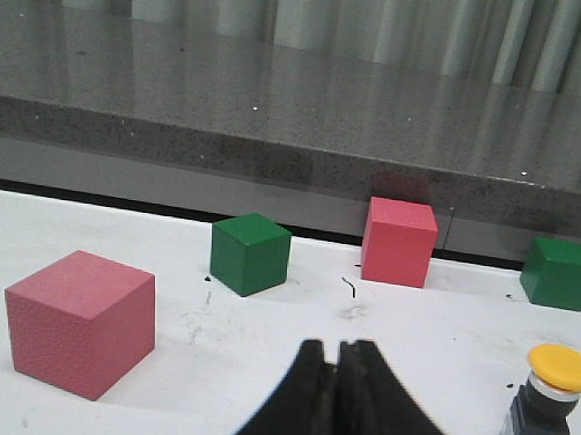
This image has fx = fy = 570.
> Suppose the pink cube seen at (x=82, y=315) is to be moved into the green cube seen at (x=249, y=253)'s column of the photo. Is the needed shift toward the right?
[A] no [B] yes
[B]
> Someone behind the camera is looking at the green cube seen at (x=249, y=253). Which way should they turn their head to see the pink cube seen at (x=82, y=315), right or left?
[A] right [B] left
[B]
